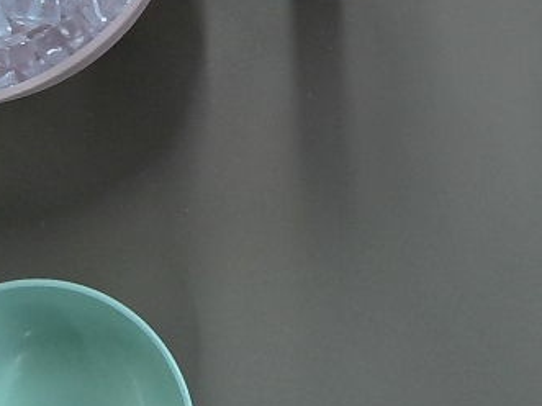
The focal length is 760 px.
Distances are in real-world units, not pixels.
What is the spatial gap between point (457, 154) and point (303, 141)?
0.254 ft

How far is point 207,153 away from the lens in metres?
0.379

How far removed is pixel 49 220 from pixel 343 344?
0.158m

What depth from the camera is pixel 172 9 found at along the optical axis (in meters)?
0.380

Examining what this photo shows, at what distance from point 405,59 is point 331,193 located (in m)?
0.078

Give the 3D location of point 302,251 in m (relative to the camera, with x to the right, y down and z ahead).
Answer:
(0.015, 0.024, 0.380)

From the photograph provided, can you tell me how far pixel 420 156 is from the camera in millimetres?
382

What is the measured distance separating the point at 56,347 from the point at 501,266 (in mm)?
223

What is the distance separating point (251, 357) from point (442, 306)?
9.7 cm

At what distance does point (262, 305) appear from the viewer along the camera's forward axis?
0.379m

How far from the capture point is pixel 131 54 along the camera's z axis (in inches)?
14.90

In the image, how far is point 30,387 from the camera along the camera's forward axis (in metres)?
0.375

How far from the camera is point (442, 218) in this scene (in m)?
0.382

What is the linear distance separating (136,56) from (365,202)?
13.7 cm

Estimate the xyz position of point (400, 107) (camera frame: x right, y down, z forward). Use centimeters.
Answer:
(6.5, -4.9, 38.2)

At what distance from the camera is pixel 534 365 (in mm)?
383

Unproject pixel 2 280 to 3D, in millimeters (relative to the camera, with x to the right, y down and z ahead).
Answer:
(-134, 39, 377)

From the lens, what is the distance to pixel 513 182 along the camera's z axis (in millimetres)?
383
